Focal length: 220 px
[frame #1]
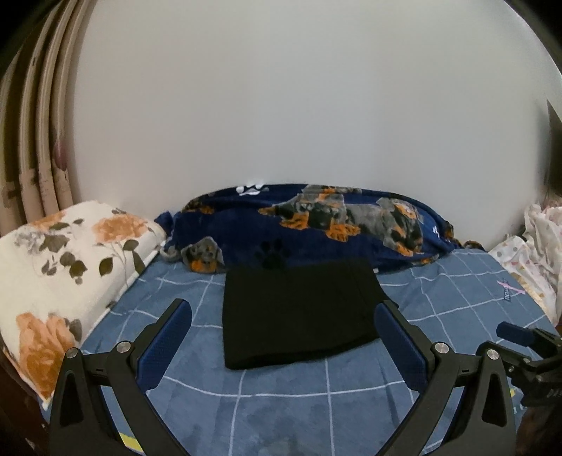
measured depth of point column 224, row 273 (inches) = 18.6
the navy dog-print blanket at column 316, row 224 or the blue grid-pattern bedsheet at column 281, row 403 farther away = navy dog-print blanket
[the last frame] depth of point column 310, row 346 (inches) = 11.0
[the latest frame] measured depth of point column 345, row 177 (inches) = 22.7
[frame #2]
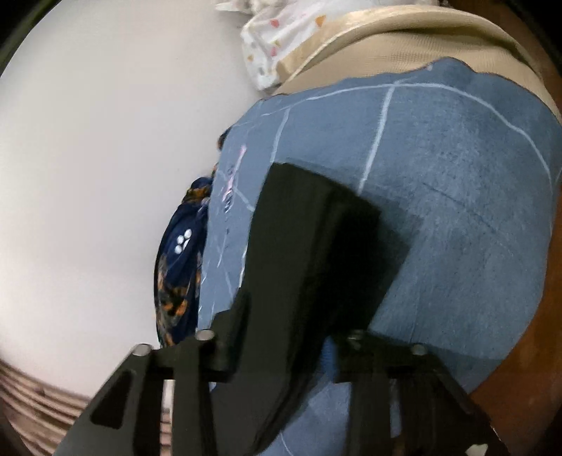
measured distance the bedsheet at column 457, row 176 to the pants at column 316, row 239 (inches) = 2.3
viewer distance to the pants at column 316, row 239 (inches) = 3.2
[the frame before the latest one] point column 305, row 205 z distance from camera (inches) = 20.3
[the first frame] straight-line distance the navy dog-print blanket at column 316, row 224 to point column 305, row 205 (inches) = 2.7
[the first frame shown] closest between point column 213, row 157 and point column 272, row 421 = point column 272, row 421
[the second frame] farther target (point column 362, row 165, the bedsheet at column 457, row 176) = point column 362, row 165
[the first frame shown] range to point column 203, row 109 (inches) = 19.3
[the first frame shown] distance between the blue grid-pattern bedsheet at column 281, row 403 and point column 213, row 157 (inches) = 22.9
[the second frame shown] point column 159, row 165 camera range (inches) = 22.3
